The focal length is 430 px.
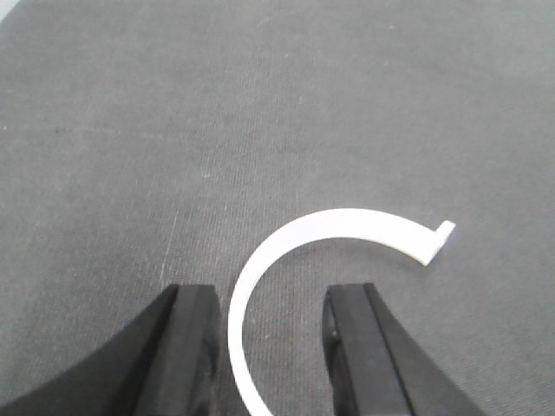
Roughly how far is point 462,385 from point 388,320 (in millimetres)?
201

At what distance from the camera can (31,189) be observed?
316 millimetres

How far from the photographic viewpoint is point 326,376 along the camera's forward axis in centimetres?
25.0

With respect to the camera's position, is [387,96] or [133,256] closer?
[133,256]

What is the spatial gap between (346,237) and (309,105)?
0.14 meters

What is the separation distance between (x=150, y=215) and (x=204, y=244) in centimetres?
4.7

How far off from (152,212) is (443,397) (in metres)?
0.27

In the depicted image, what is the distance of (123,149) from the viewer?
34.7cm

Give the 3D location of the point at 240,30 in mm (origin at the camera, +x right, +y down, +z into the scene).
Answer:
(-29, -174, 466)

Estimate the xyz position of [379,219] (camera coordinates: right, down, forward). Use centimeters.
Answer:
(7.8, 2.1, 29.7)

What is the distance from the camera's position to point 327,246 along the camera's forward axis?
1.001ft

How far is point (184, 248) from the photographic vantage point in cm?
29.5

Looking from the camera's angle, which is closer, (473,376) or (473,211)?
(473,376)

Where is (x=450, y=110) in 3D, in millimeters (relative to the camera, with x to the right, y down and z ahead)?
(176, -77, 412)

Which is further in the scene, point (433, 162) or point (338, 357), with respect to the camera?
point (433, 162)

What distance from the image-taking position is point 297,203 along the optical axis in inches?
12.86

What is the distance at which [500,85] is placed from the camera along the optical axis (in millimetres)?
445

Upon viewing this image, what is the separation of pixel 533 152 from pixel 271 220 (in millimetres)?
254

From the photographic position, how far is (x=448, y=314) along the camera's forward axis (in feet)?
0.92

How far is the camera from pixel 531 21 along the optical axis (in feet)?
1.76

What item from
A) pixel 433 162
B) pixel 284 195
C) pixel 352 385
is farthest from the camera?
pixel 433 162

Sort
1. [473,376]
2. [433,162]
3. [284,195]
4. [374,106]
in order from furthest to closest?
1. [374,106]
2. [433,162]
3. [284,195]
4. [473,376]
